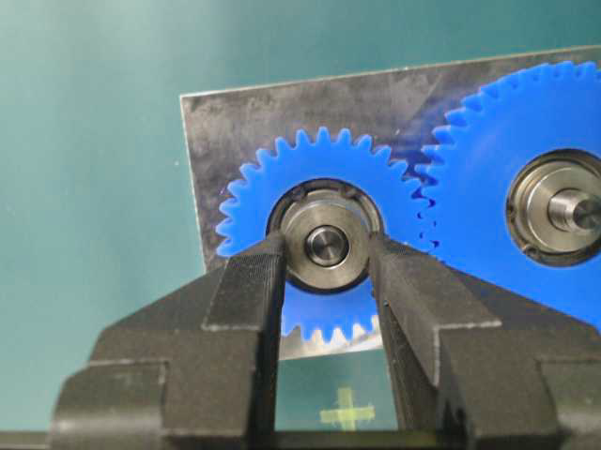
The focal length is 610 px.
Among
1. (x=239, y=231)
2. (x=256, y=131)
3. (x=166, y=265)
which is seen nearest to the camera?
(x=239, y=231)

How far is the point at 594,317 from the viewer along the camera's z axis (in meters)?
0.18

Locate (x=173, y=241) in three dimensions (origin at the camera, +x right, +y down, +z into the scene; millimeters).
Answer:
(-49, 3, 241)

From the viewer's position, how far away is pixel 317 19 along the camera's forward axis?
0.23m

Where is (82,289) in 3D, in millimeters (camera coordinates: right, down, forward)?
(-86, 22, 244)

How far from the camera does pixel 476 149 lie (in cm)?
17.1

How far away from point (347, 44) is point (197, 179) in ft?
0.25

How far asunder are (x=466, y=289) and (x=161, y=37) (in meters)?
0.17

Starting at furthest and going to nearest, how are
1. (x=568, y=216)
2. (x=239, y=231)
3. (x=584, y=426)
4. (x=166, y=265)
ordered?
(x=166, y=265)
(x=239, y=231)
(x=568, y=216)
(x=584, y=426)

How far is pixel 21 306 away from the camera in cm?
24.5

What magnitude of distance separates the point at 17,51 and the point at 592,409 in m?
0.23

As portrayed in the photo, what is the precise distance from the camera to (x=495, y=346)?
8.5 cm

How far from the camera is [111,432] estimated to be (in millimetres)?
71

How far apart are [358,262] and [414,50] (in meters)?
0.10

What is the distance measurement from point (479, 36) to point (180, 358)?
19.1 cm

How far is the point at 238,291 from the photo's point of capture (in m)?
0.11

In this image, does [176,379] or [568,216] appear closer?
[176,379]

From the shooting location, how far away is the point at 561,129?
170 millimetres

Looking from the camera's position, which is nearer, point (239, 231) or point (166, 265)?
point (239, 231)

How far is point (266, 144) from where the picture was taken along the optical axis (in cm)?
21.0

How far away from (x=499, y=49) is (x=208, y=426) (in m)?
0.20

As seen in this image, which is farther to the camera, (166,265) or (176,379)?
(166,265)

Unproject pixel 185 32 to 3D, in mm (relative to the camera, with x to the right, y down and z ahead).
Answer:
(-41, -75, 228)
